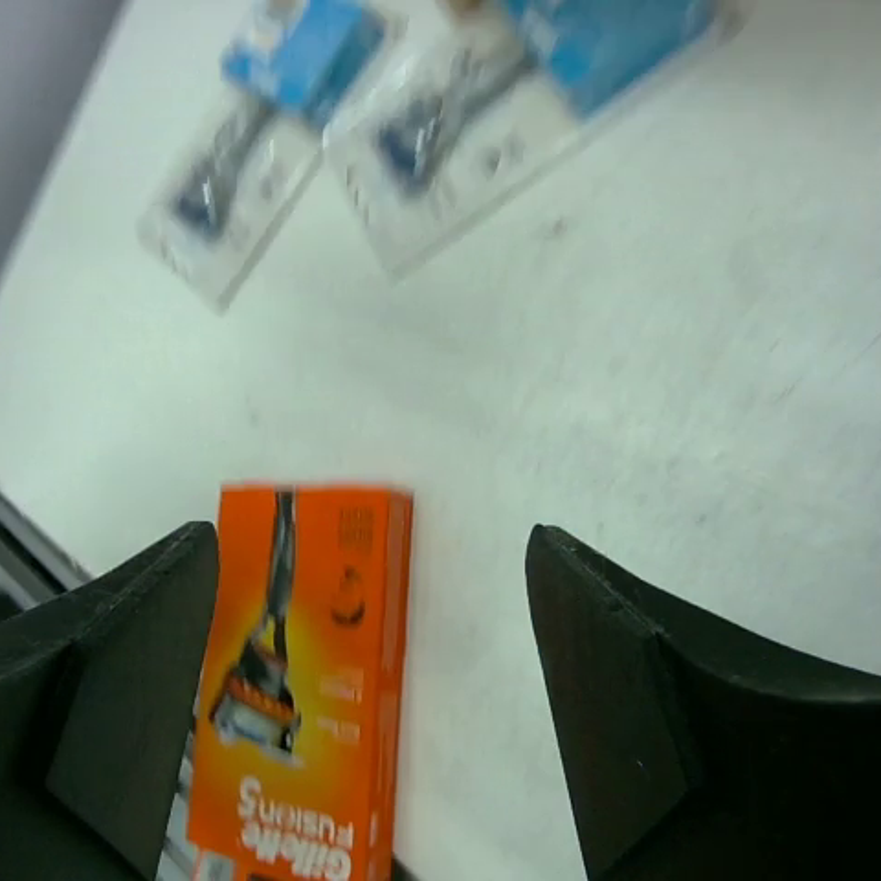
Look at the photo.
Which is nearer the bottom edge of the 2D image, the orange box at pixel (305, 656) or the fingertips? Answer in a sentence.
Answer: The orange box at pixel (305, 656) is closer to the bottom edge than the fingertips.
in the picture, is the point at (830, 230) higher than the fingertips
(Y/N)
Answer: Y.
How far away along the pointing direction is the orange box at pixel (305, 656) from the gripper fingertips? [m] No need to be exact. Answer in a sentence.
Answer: The gripper's remaining advance to be level with the orange box at pixel (305, 656) is 0.06 metres.
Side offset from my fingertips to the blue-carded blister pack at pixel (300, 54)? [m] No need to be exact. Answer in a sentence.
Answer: Taken left-right from the claw, the blue-carded blister pack at pixel (300, 54) is located 0.04 metres left.
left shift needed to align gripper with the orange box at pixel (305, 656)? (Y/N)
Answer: Y
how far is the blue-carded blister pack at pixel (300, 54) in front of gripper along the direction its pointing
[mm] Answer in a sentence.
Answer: Depth-wise, along the approach, the blue-carded blister pack at pixel (300, 54) lies in front of the fingers by 351 millimetres.
